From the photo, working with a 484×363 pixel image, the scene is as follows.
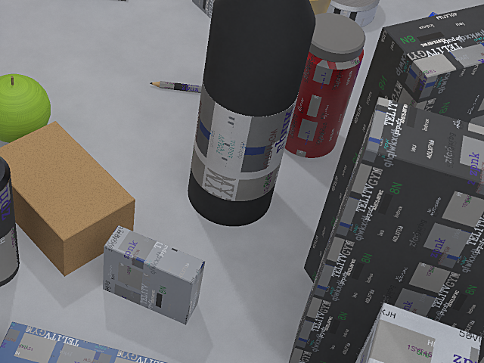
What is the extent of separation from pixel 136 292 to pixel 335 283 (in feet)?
0.682

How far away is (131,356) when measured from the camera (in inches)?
27.29

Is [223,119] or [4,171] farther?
[223,119]

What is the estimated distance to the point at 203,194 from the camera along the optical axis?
2.727 feet

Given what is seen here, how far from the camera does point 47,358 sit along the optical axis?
68.1cm

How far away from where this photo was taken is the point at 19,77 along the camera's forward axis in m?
0.856

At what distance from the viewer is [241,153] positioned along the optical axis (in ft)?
2.524

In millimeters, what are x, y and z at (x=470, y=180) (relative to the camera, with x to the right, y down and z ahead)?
(143, -1, 527)

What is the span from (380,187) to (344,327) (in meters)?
0.166

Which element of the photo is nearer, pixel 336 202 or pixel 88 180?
pixel 336 202

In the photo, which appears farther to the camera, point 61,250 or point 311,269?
point 311,269

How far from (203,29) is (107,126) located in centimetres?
21.1

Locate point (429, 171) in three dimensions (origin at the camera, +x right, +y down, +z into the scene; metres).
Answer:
(0.119, -0.006, 0.531)

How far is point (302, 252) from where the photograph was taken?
2.756ft

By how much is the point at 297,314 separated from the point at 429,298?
0.195m

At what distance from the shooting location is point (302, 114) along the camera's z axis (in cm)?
87.8

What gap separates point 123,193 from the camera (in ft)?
2.578
